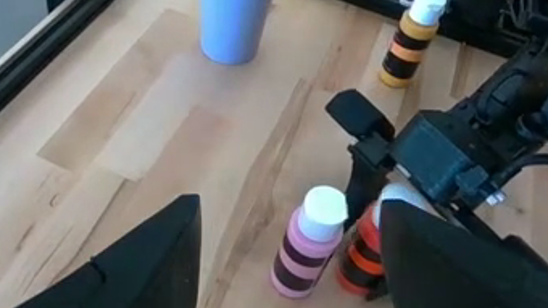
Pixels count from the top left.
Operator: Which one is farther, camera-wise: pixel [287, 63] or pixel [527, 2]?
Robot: Pixel [287, 63]
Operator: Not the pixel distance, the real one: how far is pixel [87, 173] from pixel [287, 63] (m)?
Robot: ~0.223 metres
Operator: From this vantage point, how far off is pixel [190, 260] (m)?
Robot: ~0.094 metres
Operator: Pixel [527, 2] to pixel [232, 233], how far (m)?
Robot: ~0.255 metres
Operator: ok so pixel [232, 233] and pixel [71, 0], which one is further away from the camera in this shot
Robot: Pixel [71, 0]
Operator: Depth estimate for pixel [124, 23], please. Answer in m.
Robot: ~0.518 metres
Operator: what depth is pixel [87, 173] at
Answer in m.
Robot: ~0.406 metres
